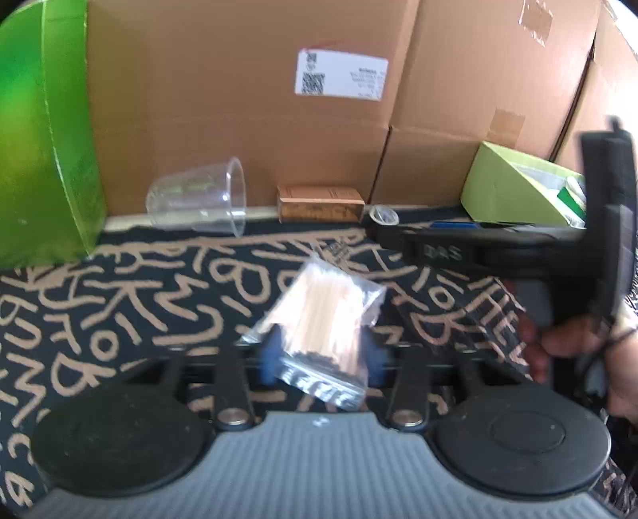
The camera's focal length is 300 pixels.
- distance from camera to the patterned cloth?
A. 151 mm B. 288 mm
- A. 151 mm
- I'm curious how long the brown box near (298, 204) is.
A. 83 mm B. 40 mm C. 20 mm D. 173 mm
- A. 83 mm
